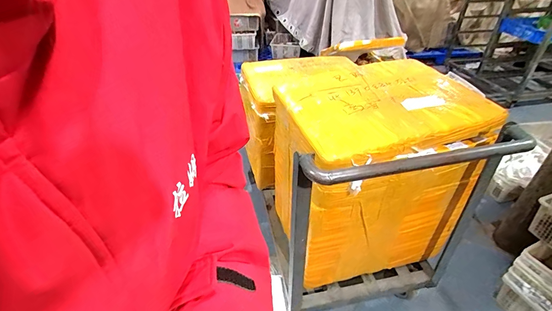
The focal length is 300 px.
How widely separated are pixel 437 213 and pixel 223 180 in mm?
912

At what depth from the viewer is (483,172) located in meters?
1.013

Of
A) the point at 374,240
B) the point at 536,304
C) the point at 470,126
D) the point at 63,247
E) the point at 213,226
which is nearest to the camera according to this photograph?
the point at 63,247

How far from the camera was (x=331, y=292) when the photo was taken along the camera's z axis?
1131mm

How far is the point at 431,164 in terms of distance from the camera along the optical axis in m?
0.675

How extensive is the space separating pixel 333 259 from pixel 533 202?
40.27 inches

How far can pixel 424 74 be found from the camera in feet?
3.313

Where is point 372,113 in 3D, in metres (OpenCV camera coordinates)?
(0.274, -0.118, 0.854)

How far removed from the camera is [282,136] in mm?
1055

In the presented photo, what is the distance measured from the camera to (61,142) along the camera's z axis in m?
0.128

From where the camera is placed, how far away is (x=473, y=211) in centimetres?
168.7

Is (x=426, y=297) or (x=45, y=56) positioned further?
(x=426, y=297)

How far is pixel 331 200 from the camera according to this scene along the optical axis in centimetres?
83.3

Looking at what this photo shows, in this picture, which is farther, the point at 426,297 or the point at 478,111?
the point at 426,297

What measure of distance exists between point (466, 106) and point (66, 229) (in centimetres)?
101.1

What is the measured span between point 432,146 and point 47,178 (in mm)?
848

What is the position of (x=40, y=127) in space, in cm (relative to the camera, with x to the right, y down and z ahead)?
(-10.0, -1.2, 12.7)

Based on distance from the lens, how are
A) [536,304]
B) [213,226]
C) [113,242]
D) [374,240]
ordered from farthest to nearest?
[536,304]
[374,240]
[213,226]
[113,242]

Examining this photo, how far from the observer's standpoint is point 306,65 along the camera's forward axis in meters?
1.470

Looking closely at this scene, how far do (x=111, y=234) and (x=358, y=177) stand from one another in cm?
54.4

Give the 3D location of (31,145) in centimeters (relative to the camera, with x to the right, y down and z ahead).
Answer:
(-10.3, -0.4, 12.6)

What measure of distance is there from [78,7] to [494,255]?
185.2 centimetres
